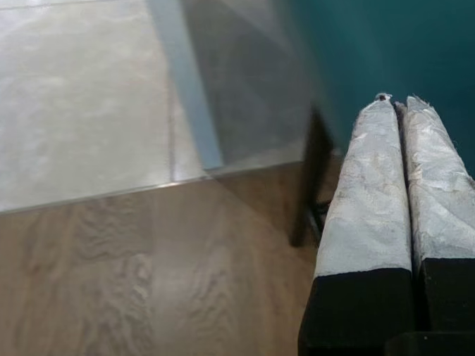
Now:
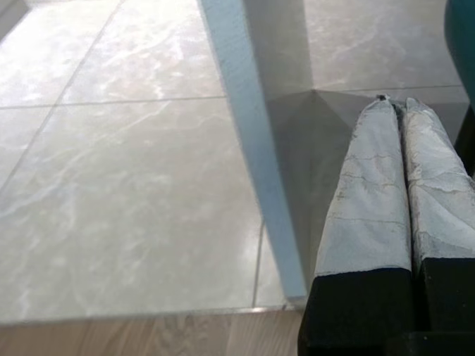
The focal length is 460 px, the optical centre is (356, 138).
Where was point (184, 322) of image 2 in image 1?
[106, 202]
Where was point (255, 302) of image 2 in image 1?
[174, 178]
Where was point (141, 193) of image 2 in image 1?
[33, 96]
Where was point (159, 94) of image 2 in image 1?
[33, 0]
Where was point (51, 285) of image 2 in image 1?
out of view
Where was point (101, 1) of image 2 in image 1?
out of view
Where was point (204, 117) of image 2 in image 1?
[91, 20]
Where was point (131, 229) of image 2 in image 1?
[30, 130]
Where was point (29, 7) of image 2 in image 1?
out of view
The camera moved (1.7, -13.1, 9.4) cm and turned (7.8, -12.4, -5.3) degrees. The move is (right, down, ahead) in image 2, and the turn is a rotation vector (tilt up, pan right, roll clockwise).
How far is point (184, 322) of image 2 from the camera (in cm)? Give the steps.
Same point in image 1: (106, 202)
Lens distortion: small
Corrected for the turn = (106, 202) rotated by (-7.8, 12.4, 5.3) degrees = (212, 241)
Parallax in y = 241 - 322 = -81 px
Pixels from centre = 241 - 138 = 103 px
Depth = (focal length * move down - pixels from centre * move ahead) / parallax = (460 * (-13.1) - 103 * 9.4) / (-81) = (-6026 - 968.2) / (-81) = -6994.2 / (-81) = 86.3 cm
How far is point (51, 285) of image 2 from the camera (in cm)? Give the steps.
Same point in image 1: out of view, so can't triangulate
Depth by eye ≈ 90.0 cm
